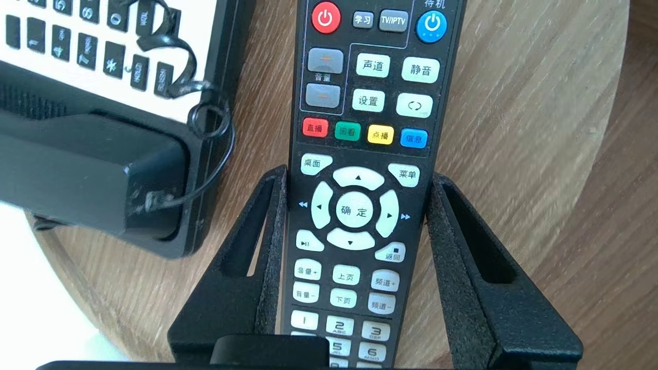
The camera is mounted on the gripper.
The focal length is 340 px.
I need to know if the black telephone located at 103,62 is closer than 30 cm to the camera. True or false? True.
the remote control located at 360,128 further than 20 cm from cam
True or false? False.
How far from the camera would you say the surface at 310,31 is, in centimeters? 10.8
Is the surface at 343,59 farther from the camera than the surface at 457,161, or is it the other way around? surface at 457,161
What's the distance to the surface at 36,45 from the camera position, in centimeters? 16.1
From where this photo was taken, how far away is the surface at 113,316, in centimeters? 24.8
